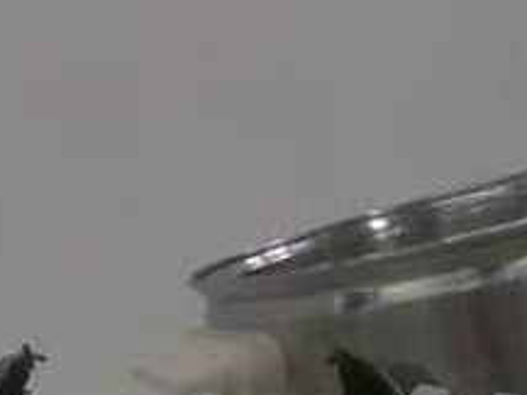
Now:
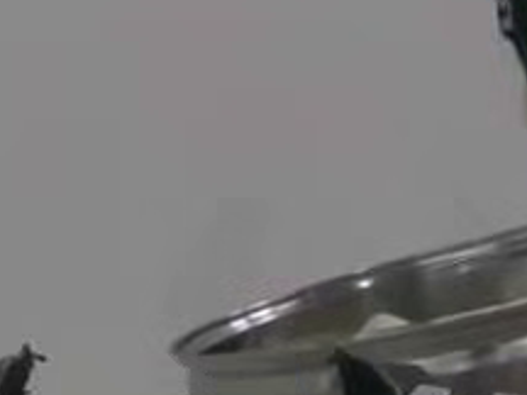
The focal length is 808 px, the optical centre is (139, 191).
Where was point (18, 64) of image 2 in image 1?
[36, 10]
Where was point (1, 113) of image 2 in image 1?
[20, 59]
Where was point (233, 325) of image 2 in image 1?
[247, 262]
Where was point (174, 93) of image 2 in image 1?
[191, 41]
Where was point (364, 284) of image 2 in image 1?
[379, 224]
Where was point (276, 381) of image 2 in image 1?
[291, 302]
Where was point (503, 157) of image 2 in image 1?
[520, 107]
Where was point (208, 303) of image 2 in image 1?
[223, 248]
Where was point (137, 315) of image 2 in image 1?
[154, 259]
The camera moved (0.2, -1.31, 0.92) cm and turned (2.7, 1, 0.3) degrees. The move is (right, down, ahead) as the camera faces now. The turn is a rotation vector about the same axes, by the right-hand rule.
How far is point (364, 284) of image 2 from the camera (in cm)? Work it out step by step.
Match in image 1: (379, 224)
Lens distortion: small
Corrected for the turn = (379, 224) rotated by (-2.7, -1, -0.3) degrees = (365, 261)
Parallax in y = 261 - 284 = -23 px
Pixels from centre = 261 - 191 = 70 px
Depth = (focal length * move down - pixels from centre * move ahead) / parallax = (808 * (-1.31) - 70 * 0.92) / (-23) = (-1058.48 - 64.4) / (-23) = -1122.88 / (-23) = 48.8 cm
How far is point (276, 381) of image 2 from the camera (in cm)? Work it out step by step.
Match in image 1: (291, 302)
Lens distortion: small
Corrected for the turn = (291, 302) rotated by (-2.7, -1, -0.3) degrees = (278, 340)
Parallax in y = 340 - 381 = -41 px
Pixels from centre = 340 - 191 = 149 px
Depth = (focal length * move down - pixels from centre * move ahead) / parallax = (808 * (-1.31) - 149 * 0.92) / (-41) = (-1058.48 - 137.08) / (-41) = -1195.56 / (-41) = 29.2 cm
